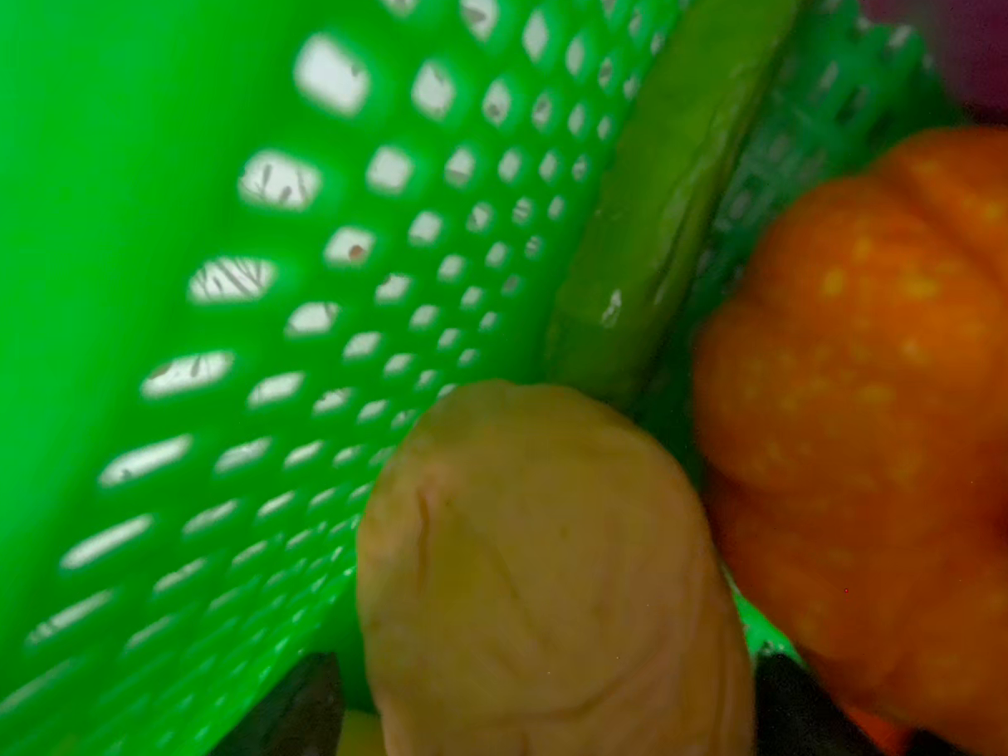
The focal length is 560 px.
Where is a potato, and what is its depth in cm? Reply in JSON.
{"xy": [557, 658], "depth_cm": 7.0}
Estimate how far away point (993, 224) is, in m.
0.062
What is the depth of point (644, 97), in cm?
9.3
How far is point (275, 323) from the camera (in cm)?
5.8
